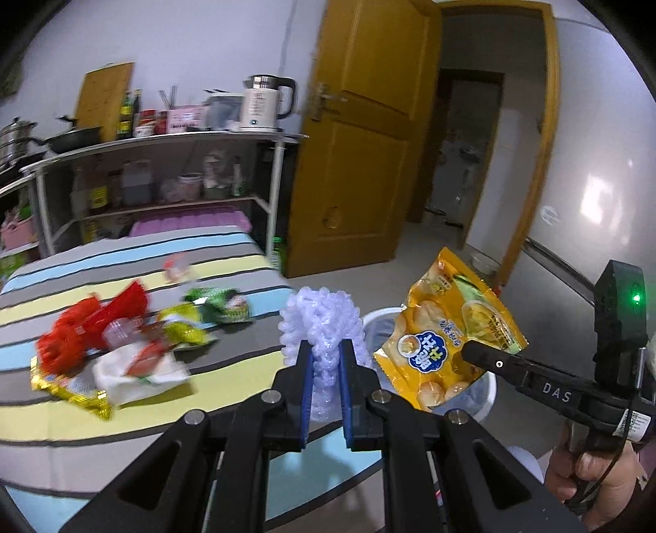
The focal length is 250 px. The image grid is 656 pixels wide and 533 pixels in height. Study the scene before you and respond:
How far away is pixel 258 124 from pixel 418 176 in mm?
2254

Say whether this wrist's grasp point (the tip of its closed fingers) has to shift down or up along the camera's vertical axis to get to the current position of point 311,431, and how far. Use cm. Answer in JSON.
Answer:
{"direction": "down", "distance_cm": 8.8}

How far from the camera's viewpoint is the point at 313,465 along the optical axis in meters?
0.153

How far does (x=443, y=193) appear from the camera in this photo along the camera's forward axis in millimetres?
2969

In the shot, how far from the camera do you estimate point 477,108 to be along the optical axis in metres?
2.092

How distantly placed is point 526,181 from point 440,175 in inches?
53.57

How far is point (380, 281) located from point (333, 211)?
50.3cm

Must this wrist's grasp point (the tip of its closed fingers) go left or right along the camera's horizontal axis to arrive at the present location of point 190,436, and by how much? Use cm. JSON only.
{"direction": "left", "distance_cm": 3.6}

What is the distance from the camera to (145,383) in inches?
5.79

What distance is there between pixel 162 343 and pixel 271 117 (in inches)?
34.77

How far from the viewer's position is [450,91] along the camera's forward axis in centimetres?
204.2

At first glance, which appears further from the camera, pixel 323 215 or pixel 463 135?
pixel 463 135

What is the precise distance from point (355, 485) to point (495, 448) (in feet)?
0.481

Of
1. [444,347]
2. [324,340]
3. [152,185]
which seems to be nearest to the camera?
[324,340]

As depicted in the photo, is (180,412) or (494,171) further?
(494,171)

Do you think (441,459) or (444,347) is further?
(444,347)

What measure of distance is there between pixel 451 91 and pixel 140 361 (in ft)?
11.208

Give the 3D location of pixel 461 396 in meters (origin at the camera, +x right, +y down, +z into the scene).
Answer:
(0.234, 0.196, 0.351)

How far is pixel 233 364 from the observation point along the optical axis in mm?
225

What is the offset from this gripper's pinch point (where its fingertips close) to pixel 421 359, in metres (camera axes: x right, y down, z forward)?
(0.084, 0.033, 0.069)

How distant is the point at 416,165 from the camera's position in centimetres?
137.2

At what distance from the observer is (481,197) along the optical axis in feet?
6.522

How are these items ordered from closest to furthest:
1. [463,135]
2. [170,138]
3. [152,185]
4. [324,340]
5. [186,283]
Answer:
[324,340]
[186,283]
[170,138]
[152,185]
[463,135]

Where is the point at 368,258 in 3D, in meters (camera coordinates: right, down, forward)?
(0.280, -0.141, 1.572)

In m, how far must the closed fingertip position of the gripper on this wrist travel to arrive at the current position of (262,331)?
0.159

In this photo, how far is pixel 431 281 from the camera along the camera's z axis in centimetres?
19.6

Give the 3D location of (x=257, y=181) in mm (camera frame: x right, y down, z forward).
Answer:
(-347, -520, 1205)
